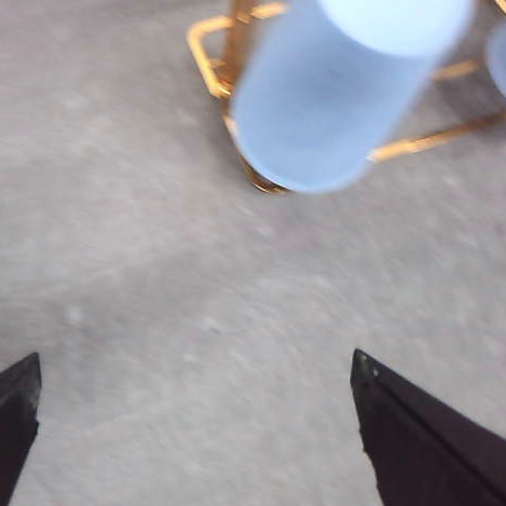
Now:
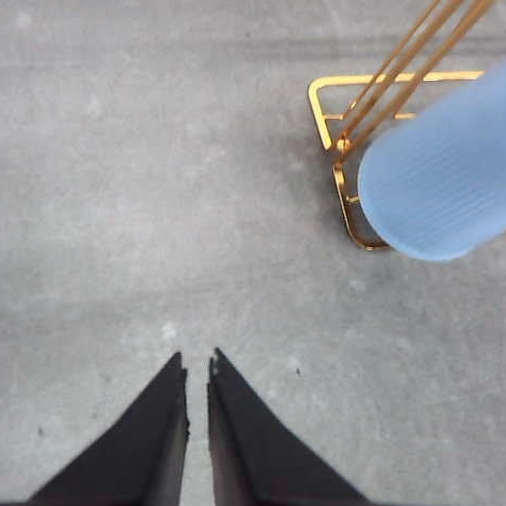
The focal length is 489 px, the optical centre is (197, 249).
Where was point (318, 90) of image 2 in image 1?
[200, 36]
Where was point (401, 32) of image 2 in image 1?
out of view
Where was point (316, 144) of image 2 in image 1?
[204, 93]
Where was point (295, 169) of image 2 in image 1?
[185, 124]
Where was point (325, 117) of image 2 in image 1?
[210, 63]
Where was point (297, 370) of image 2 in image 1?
[212, 329]
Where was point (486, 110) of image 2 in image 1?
[303, 18]
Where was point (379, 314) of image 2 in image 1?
[291, 256]
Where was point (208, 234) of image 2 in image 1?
[102, 209]
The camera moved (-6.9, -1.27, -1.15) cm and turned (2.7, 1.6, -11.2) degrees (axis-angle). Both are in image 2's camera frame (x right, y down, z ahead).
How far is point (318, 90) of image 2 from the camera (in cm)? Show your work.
In image 1: (200, 36)
Lens distortion: small
Corrected for the turn = (200, 36) rotated by (-2.7, -1.6, 11.2) degrees = (225, 66)
Parallax in x = 225 − 318 = -93 px
Pixels from centre = 225 − 197 = 28 px
Depth = (focal length × move right − pixels from centre × move ahead) ÷ parallax = (489 × (-6.9) − 28 × (-1.15)) ÷ (-93) = (-3374.1 − (-32.2)) ÷ (-93) = -3341.9 ÷ (-93) = 35.9 cm
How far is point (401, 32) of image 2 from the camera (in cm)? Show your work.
In image 1: out of view, so can't triangulate
Estimated depth ≈ 39.4 cm
